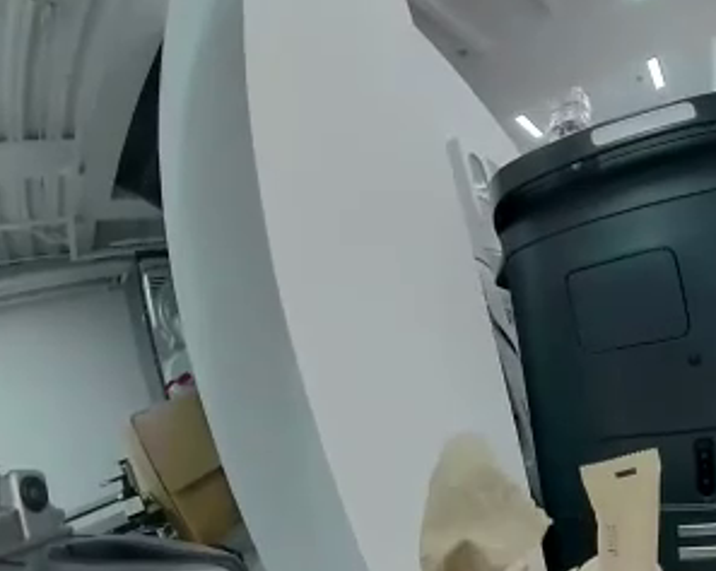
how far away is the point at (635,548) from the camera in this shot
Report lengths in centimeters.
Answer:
13.7 cm or so.
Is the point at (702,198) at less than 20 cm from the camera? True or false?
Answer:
False
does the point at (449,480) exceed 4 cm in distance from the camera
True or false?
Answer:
True
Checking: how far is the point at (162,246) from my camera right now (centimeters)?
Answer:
I'd say 200.9 cm.
